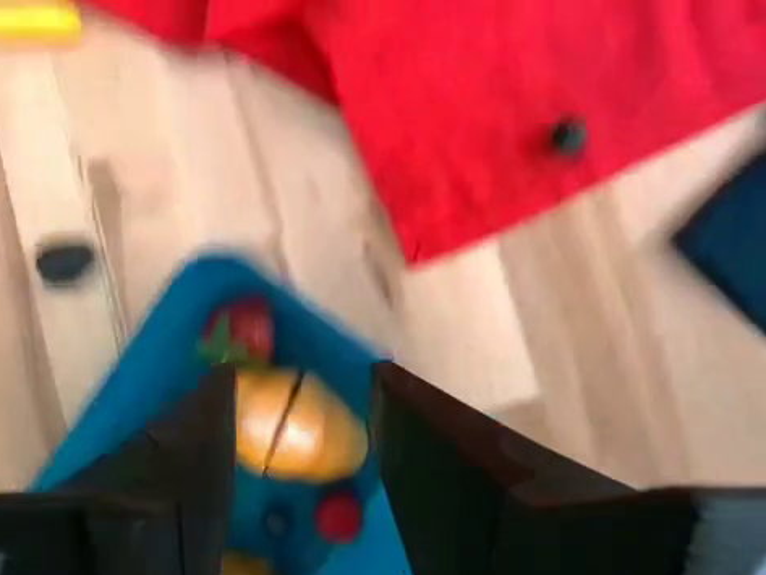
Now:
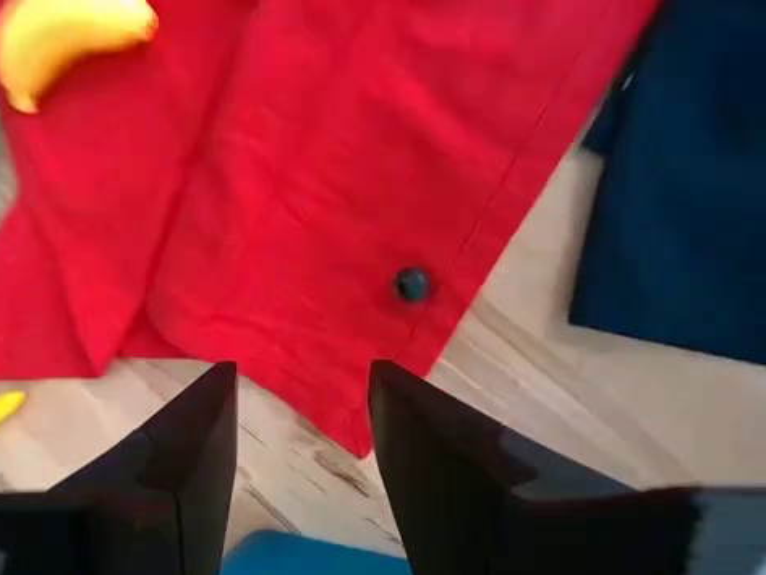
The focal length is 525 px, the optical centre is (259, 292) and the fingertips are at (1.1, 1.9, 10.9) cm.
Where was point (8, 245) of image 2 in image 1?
out of view
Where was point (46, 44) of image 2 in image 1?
out of view
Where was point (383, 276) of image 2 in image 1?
[539, 120]
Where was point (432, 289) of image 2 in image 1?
[579, 154]
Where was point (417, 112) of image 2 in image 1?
out of view
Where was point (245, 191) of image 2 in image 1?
out of view
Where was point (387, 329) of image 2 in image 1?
[512, 166]
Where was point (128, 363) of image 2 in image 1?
[225, 56]
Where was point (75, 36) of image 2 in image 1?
out of view
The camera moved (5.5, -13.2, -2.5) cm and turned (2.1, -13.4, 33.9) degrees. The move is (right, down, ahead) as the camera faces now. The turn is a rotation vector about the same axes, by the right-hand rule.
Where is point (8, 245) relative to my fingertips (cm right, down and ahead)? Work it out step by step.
In image 1: out of view, so can't triangulate
Depth by eye ≈ 29.6 cm
Right of the camera ≈ -14.3 cm
Down from the camera ≈ -2.7 cm
From the fingertips = (right, down, depth) - fingertips = (-14.3, -2.7, 29.6) - (1.1, 1.9, 10.9) = (-15.4, -4.6, 18.7) cm
Is that point where the fingertips would close? no
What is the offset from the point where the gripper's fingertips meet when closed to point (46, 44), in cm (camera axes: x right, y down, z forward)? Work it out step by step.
In image 1: out of view, so can't triangulate
Depth by eye ≈ 25.8 cm
Right of the camera ≈ -10.6 cm
Down from the camera ≈ -12.3 cm
From the fingertips = (right, down, depth) - fingertips = (-10.6, -12.3, 25.8) - (1.1, 1.9, 10.9) = (-11.7, -14.2, 14.9) cm
Is that point where the fingertips would close? no
